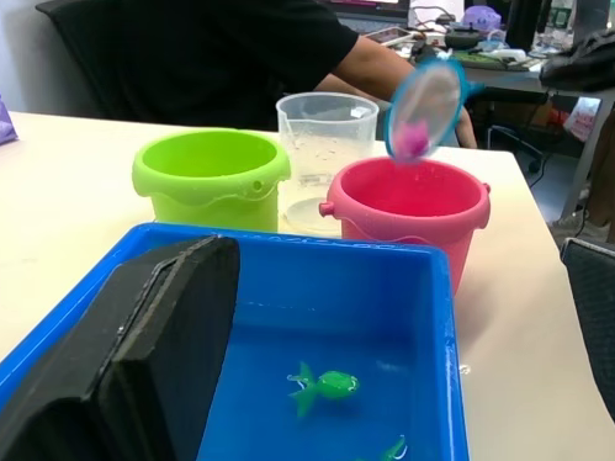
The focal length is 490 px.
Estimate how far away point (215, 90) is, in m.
0.885
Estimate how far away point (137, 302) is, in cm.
6.4
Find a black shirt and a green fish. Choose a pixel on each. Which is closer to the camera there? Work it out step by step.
Black shirt: pixel (212, 49), depth ≈ 86.9 cm
Green fish: pixel (335, 383), depth ≈ 26.8 cm
Depths: 26.8 < 86.9
Closer: green fish
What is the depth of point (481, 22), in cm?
138.2
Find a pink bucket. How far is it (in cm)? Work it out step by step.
Position in the image: (431, 203)
Edges: (339, 173), (471, 236)
Size in pixels = √((471 − 339)² + (236 − 173)²) = 146 px
Actual size ≈ 10.5 cm
Depth = focal length × actual size / size in pixels = 490 × 10.5 / 146 = 35.2 cm
